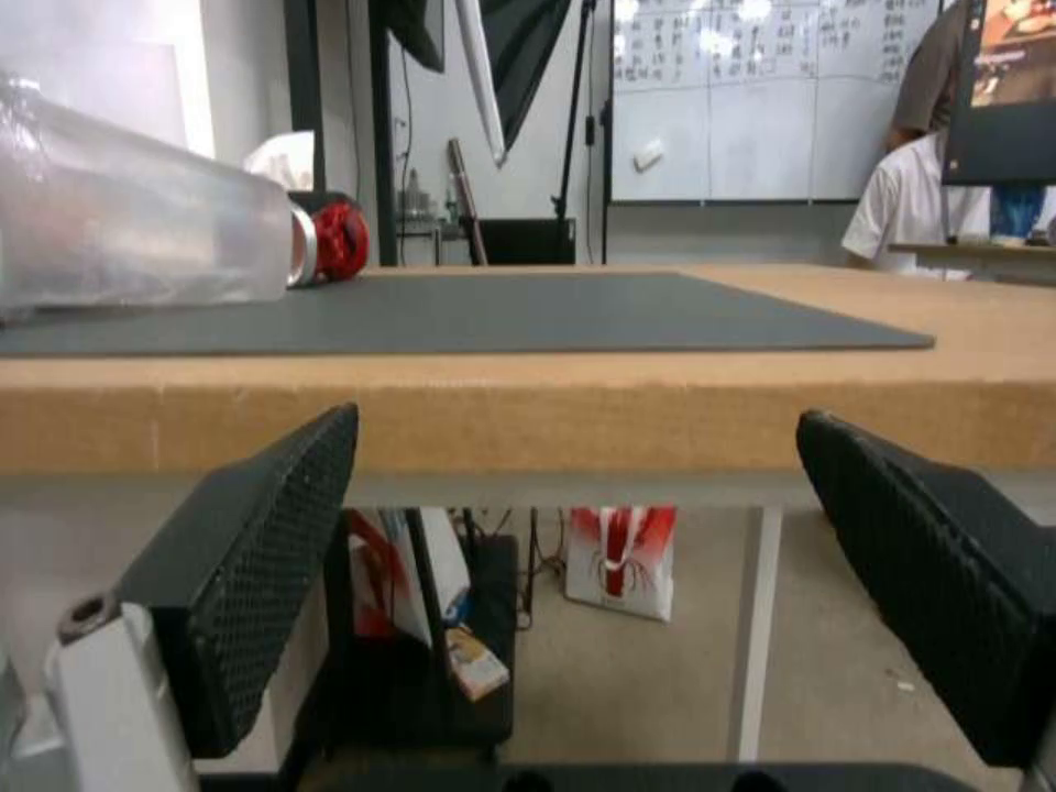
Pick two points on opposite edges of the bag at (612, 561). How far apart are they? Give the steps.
Actual size ~ 28.6 cm
Edge pixels: (568, 560), (671, 564)
Size in the image = sqrt((671 - 568)**2 + (564 - 560)**2) = 103 px
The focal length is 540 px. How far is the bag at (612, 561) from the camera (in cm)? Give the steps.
Depth = focal length * actual size / size in the image = 540 * 28.6 / 103 = 149.9 cm
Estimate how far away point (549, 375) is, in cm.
16.4
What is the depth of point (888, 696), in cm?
122.8
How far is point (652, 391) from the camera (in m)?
0.158
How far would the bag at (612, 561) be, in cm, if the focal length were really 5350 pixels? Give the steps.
Depth = focal length * actual size / size in the image = 5350 * 28.6 / 103 = 1485.5 cm
